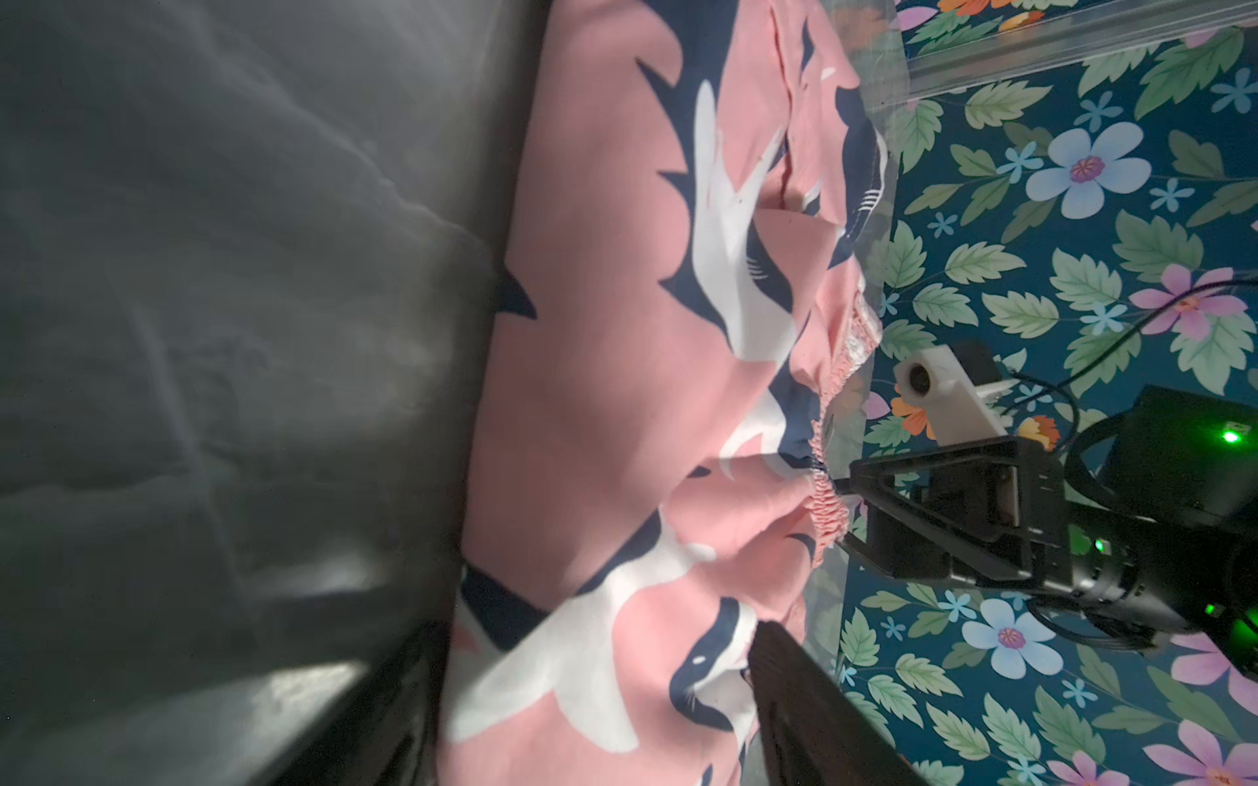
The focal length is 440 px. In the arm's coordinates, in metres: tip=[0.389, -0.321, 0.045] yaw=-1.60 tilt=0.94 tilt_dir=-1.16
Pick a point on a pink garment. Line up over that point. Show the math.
Pink garment: pixel (688, 329)
Going straight down, the gripper lands at: (597, 648)
Gap right in the picture ≈ 0.017 m
Gap up in the picture ≈ 0.064 m
Picture right, in the arm's axes = (cos(yaw), sin(yaw)) = (cos(-1.60), sin(-1.60)) = (-0.029, -1.000)
Picture up, in the arm's axes = (-sin(yaw), cos(yaw)) = (1.000, -0.029)
Move = gap right × picture right + gap up × picture up = 0.017 × (-0.029, -1.000) + 0.064 × (1.000, -0.029) = (0.064, -0.019) m
New position = tip + move = (0.389, -0.321) + (0.064, -0.019) = (0.453, -0.340) m
Distance to move = √(0.064² + (-0.019)²) = 0.067 m
Lined up before moving (within 0.02 m)? 0.067 ≥ 0.02, so no
